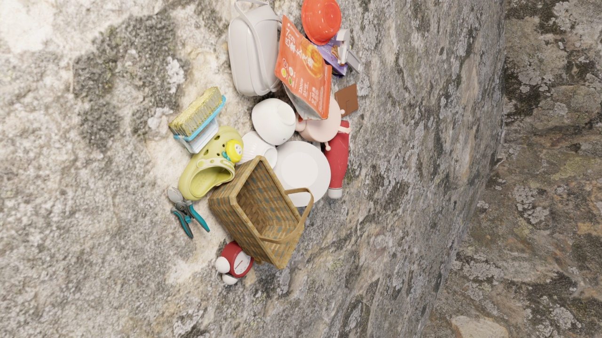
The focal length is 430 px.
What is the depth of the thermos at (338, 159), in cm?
130.0
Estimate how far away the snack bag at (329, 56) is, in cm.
116.2
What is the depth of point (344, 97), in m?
1.347
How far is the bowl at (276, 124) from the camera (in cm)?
102.4
